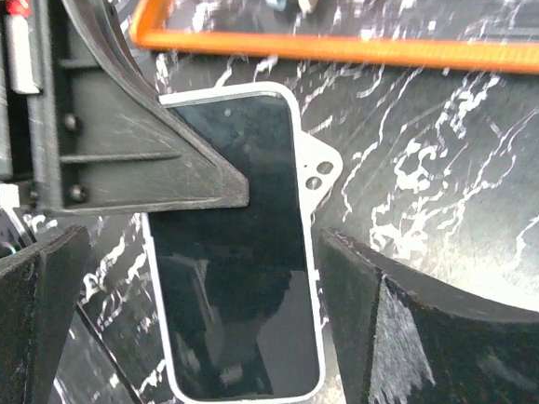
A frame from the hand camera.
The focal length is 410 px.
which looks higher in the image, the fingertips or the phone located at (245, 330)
The fingertips are higher in the image.
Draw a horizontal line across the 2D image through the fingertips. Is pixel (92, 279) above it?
No.
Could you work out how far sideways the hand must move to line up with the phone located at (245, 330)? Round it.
That's 2 cm right.
